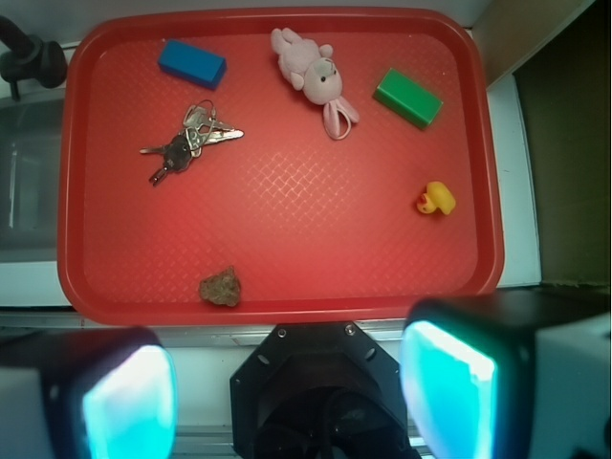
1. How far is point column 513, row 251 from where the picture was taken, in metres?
That's 0.310 m.
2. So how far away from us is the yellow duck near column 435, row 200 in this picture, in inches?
Somewhere near 11.5 in.
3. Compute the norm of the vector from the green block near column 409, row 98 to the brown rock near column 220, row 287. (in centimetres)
About 25.4 cm, straight-line.
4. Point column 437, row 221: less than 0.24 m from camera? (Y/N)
N.
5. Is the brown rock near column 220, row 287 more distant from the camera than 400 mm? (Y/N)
N.
